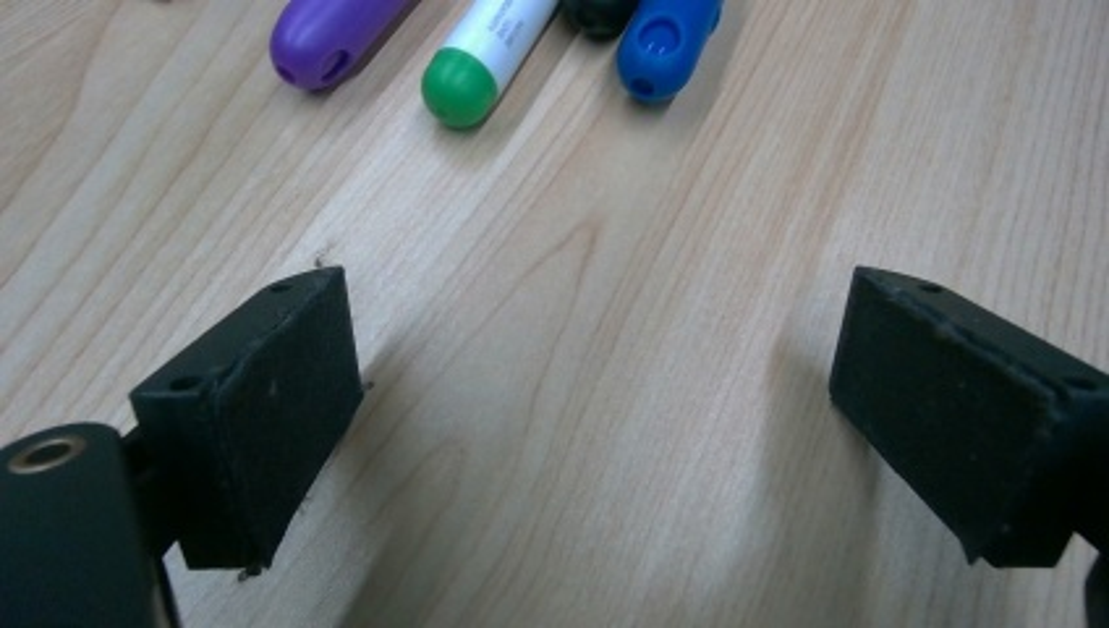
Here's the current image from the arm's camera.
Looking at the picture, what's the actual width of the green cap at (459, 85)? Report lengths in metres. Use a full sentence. The width across the green cap at (459, 85) works out to 0.014 m.
